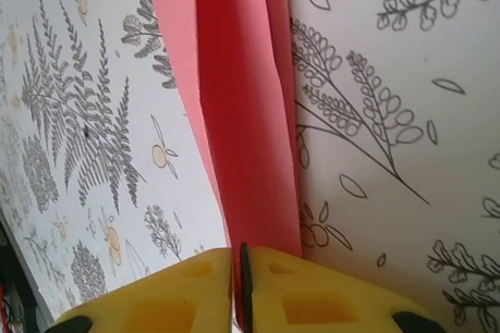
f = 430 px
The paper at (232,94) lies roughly 3.8 centimeters from the fingertips.
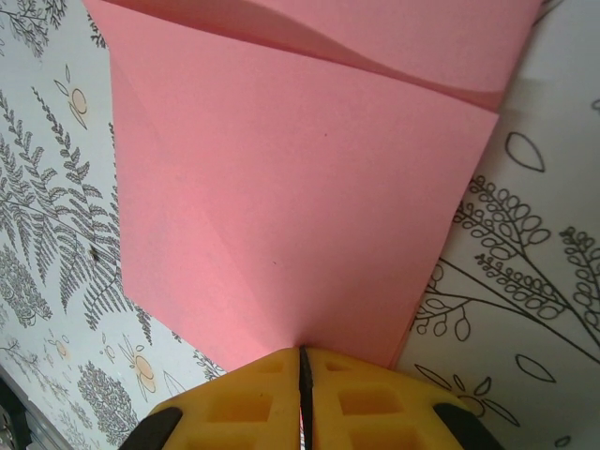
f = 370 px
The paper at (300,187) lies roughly 4.7 centimeters from the fingertips.
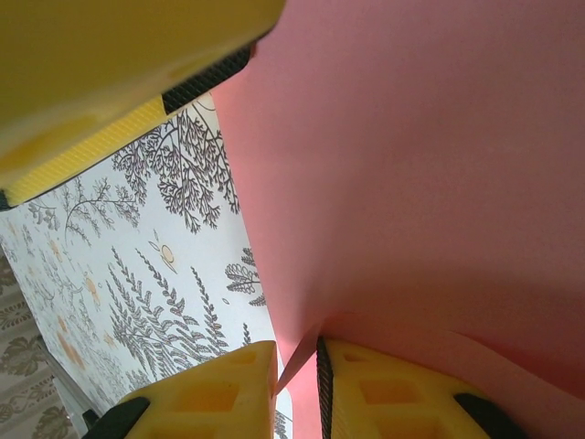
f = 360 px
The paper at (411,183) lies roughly 5.6 centimeters from the fingertips.
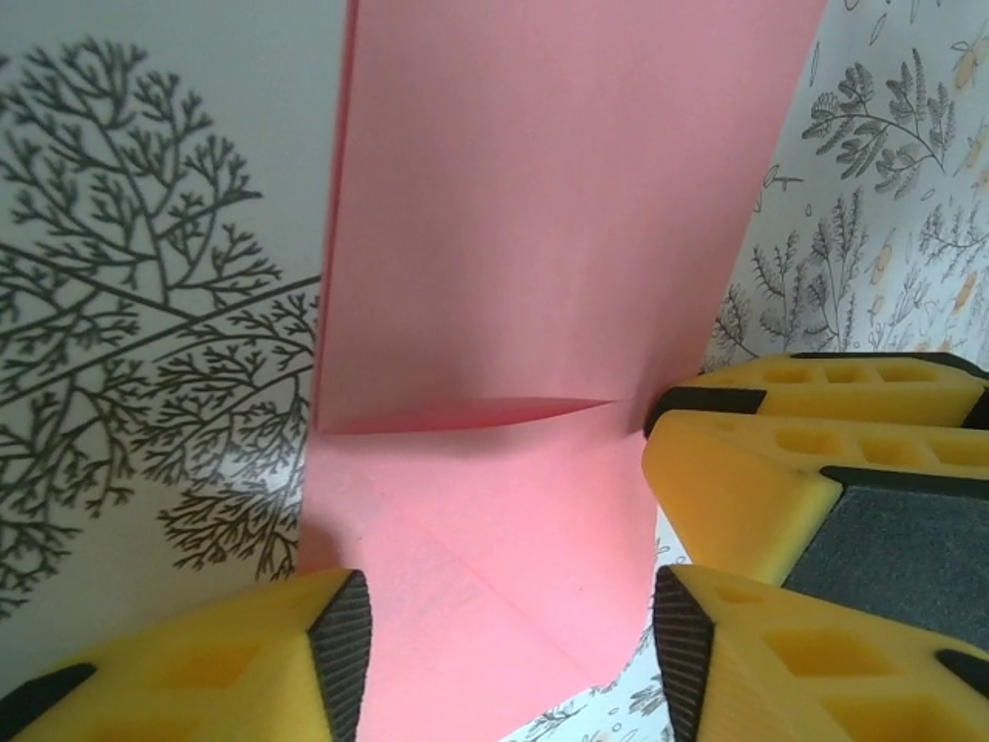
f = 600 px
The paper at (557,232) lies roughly 5.8 centimeters from the fingertips.
